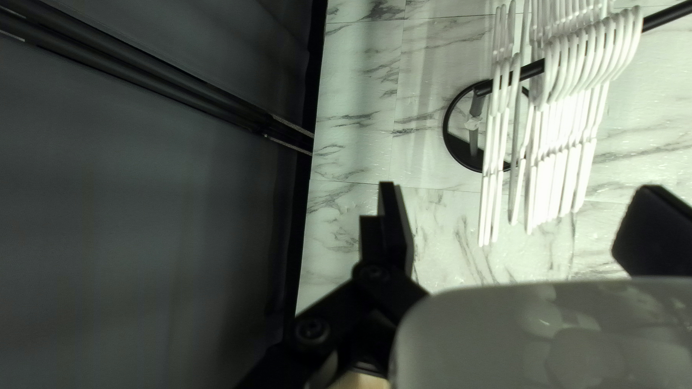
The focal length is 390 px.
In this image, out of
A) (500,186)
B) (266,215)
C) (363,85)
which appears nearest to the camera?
(500,186)

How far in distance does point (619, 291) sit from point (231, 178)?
2.284 ft

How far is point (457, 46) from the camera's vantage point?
696mm

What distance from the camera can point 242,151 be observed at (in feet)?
2.48

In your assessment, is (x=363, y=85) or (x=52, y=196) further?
(x=363, y=85)

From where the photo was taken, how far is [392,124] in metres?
0.73

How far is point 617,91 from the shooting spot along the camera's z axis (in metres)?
0.61

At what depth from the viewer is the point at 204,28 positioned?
2.031ft

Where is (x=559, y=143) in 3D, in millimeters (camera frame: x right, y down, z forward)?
(219, -63, 408)

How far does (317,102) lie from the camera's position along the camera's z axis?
77.9 cm

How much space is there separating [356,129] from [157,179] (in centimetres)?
35.8

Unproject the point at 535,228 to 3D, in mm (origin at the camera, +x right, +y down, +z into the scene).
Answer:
(306, 38, 641)

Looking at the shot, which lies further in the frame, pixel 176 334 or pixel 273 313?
pixel 273 313

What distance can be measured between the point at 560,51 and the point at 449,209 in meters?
0.38

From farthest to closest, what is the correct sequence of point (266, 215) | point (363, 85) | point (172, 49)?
point (266, 215) → point (363, 85) → point (172, 49)

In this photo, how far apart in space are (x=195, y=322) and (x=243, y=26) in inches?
20.52

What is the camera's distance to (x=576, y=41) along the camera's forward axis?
320 mm

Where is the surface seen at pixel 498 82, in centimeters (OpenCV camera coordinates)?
(13.1, -10.6, 34.1)

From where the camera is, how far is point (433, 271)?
68.8 cm

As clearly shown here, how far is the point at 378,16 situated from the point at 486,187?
471 millimetres

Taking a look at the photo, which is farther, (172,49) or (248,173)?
(248,173)

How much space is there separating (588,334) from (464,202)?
627 millimetres

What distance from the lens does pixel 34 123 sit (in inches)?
16.07
